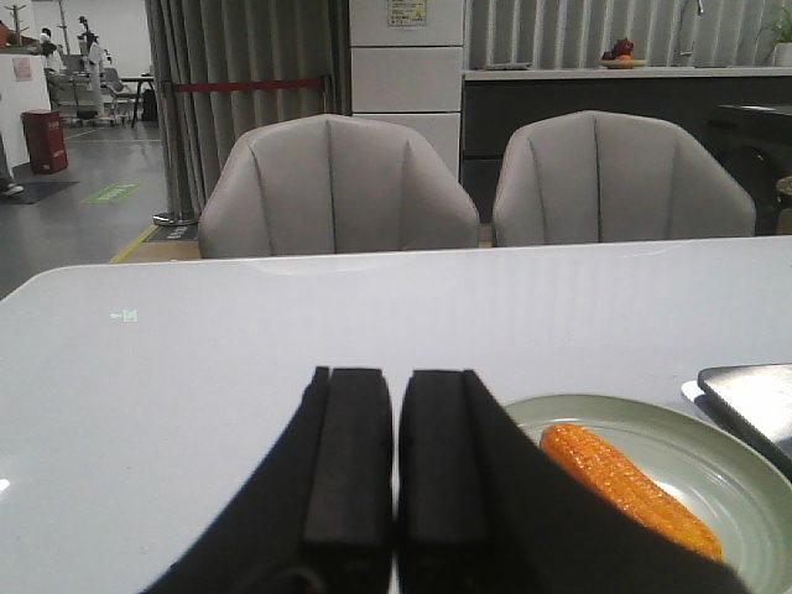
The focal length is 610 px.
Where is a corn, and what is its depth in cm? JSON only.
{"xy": [578, 451], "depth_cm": 36.5}
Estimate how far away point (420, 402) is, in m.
0.105
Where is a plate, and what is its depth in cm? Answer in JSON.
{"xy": [708, 469], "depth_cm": 39.7}
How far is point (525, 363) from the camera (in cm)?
56.2
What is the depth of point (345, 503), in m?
0.078
